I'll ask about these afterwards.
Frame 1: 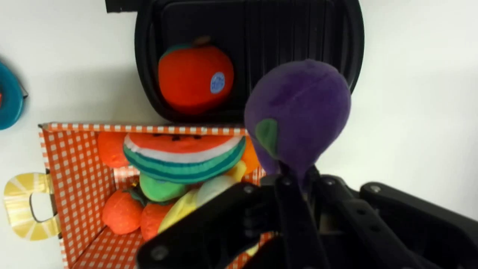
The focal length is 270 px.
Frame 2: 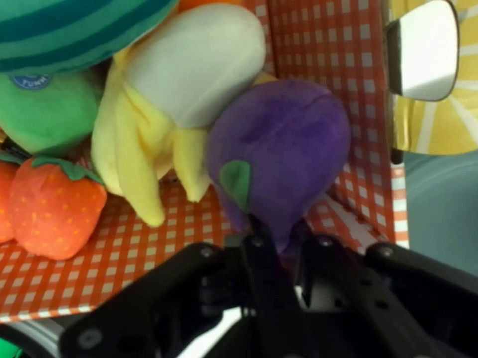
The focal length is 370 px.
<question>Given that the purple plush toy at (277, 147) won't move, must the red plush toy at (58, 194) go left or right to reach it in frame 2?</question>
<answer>Right</answer>
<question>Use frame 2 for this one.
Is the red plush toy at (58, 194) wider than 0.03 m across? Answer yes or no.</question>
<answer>Yes</answer>
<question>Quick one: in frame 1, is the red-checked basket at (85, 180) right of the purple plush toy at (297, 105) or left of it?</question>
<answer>Left</answer>
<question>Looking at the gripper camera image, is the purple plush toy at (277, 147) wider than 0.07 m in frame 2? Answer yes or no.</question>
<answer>No</answer>
